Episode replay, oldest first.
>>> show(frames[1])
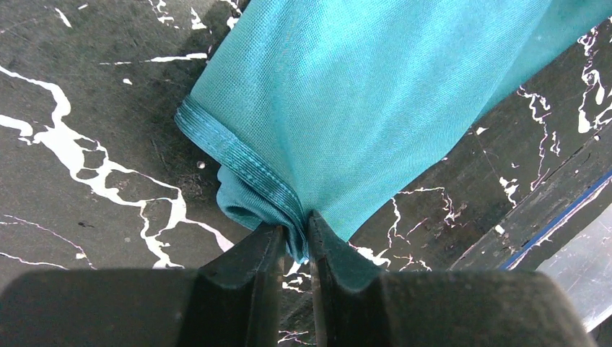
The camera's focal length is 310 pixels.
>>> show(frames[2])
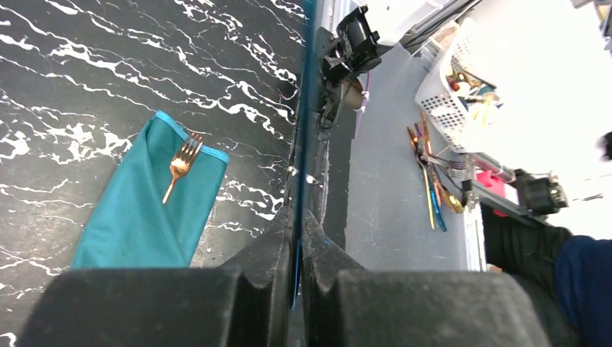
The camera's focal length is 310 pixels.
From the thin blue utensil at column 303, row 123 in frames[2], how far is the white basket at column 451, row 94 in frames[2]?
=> Approx. 35.5 centimetres.
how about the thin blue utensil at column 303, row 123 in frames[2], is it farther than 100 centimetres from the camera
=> No.
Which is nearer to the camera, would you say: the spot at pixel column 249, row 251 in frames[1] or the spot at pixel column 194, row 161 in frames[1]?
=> The spot at pixel column 249, row 251 in frames[1].
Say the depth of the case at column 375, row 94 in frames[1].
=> Approx. 12.1 centimetres.
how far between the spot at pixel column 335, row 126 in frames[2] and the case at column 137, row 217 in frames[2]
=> Approx. 37.4 centimetres.
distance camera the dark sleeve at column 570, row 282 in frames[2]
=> Approx. 83.5 centimetres.
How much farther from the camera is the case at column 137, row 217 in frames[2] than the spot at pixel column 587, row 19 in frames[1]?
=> 19.5 centimetres.
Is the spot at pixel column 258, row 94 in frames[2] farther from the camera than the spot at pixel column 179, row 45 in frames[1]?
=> Yes.
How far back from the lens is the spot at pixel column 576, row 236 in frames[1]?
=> Approx. 30.9 centimetres.
